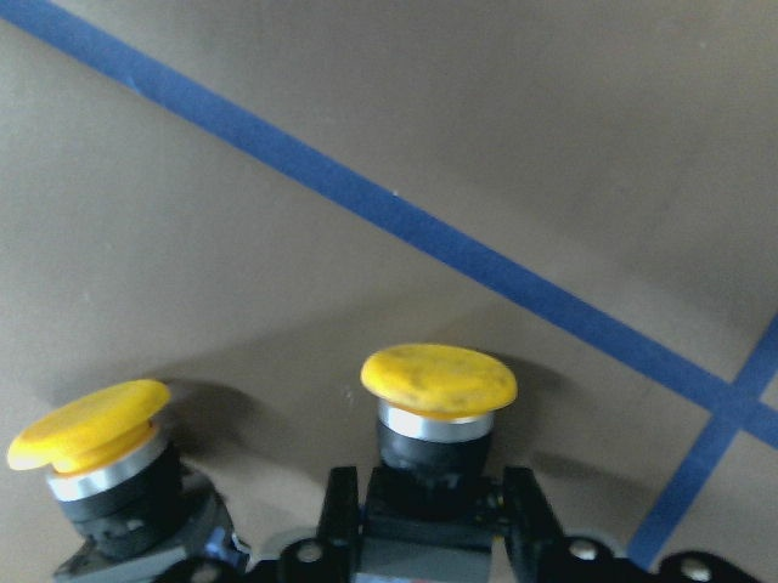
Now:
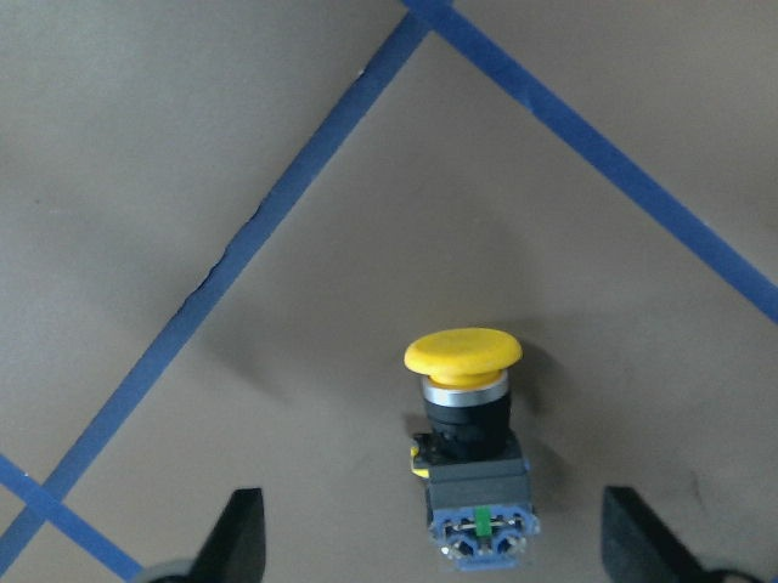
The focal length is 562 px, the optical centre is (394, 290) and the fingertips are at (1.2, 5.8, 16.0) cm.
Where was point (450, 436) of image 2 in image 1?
[99, 534]
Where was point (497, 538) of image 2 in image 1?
out of view
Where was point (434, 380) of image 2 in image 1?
[56, 470]
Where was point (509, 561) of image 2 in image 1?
out of view
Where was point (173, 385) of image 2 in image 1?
out of view
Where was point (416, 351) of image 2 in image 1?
[20, 442]
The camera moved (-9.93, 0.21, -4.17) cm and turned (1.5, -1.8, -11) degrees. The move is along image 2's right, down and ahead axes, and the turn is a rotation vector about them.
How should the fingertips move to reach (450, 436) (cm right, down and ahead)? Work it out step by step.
Match in image 1: (99, 534)
Lens distortion: small
With the camera's turn undone = (99, 534) rotated by (-1.5, 1.8, 11) degrees = (76, 488)
Shift in x = 76 - 450 = -374 px
Pixels from centre = 76 - 394 = -318 px
Depth = (focal length * move right - pixels from centre * move ahead) / shift = (562 * (-9.93) - (-318) * (-4.17)) / (-374) = (-5580.66 - 1326.06) / (-374) = -6906.72 / (-374) = 18.5 cm
Right of the camera = (x - centre x) * depth / focal length = (450 - 394) * 18.5 / 562 = 1.8 cm
Down from the camera = (y - centre y) * depth / focal length = (436 - 290) * 18.5 / 562 = 4.8 cm
Offset = (right, down, depth) - fingertips = (1.8, 4.8, 18.5) - (1.2, 5.8, 16.0) = (0.6, -1.0, 2.5) cm
Is that point where the fingertips would close? no
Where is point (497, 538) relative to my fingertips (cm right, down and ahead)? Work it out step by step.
Match in image 1: out of view, so can't triangulate
Depth by eye: about 18.6 cm
Right of the camera = (x - centre x) * depth / focal length = (497 - 394) * 18.6 / 562 = 3.4 cm
Down from the camera = (y - centre y) * depth / focal length = (538 - 290) * 18.6 / 562 = 8.2 cm
Offset = (right, down, depth) - fingertips = (3.4, 8.2, 18.6) - (1.2, 5.8, 16.0) = (2.2, 2.4, 2.6) cm
Is that point where the fingertips would close? no
